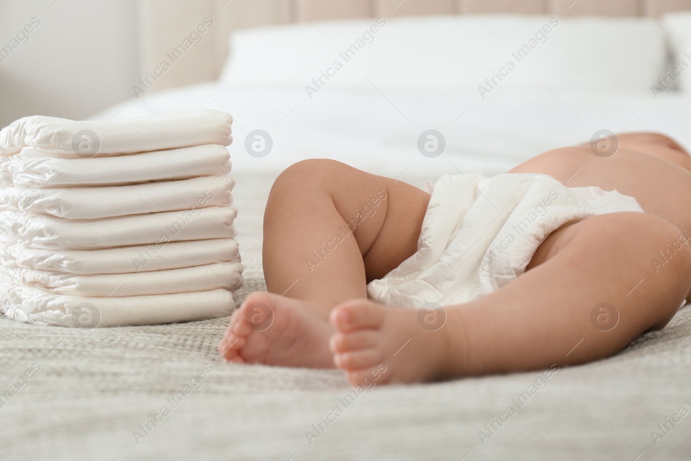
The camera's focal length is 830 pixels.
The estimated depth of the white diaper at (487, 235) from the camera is 525 millimetres.
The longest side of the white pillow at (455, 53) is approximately 621 millimetres.
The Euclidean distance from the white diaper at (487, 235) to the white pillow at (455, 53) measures 704 millimetres.
